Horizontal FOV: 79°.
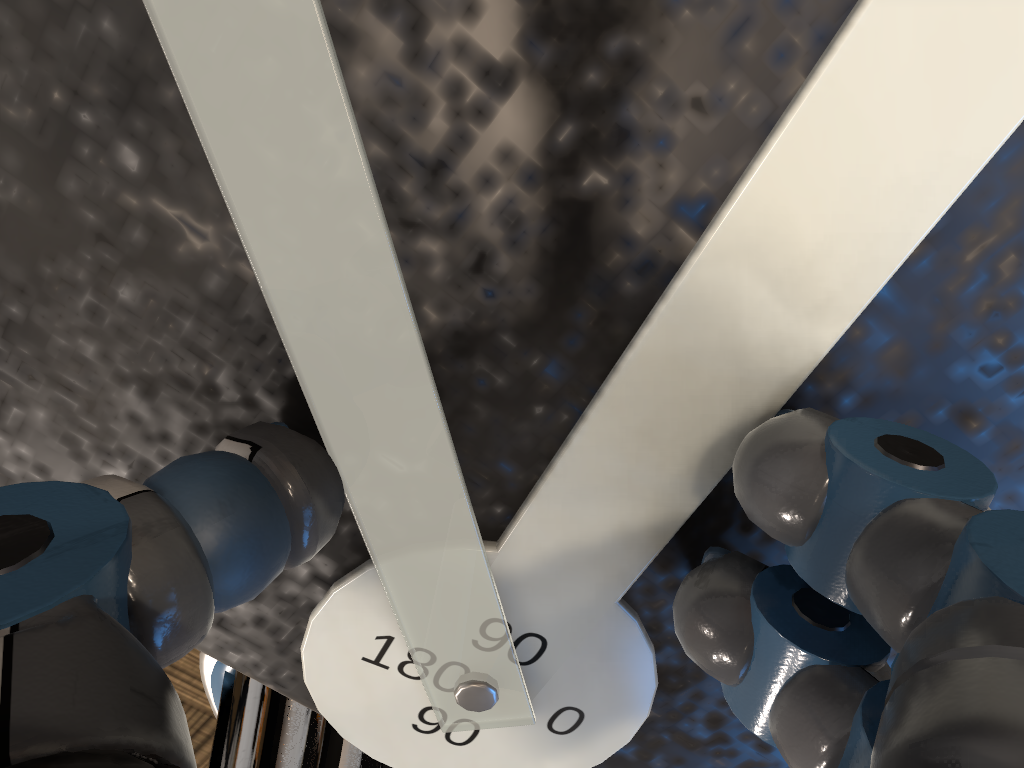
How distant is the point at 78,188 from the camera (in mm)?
96

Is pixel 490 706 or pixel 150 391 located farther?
pixel 490 706

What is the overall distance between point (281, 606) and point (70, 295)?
0.247 feet

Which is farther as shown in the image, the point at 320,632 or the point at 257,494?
the point at 320,632

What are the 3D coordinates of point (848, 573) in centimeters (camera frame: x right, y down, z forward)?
(4.5, 2.5, 8.3)

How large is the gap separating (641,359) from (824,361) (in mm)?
30

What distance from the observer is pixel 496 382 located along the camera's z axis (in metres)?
0.11

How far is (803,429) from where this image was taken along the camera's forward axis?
0.09 m

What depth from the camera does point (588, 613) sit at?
0.416 ft

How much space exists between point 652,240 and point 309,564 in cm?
9.4

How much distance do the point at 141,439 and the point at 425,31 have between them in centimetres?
8.9

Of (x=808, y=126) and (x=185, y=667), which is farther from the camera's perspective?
(x=185, y=667)

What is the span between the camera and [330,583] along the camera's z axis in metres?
0.13

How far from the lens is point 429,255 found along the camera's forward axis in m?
0.10

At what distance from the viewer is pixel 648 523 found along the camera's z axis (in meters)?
0.12

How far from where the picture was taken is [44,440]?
119 millimetres

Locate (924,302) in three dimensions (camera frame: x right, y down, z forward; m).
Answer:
(0.064, -0.013, 0.096)

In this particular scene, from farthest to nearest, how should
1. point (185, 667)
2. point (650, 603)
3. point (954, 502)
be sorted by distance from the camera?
point (185, 667)
point (650, 603)
point (954, 502)

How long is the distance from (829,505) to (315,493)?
76 millimetres

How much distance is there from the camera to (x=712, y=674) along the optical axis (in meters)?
0.11

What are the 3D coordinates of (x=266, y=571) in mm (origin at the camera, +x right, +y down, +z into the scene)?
(-36, 27, 90)

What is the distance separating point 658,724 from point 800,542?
0.08 metres

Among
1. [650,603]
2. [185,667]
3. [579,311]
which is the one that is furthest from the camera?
[185,667]
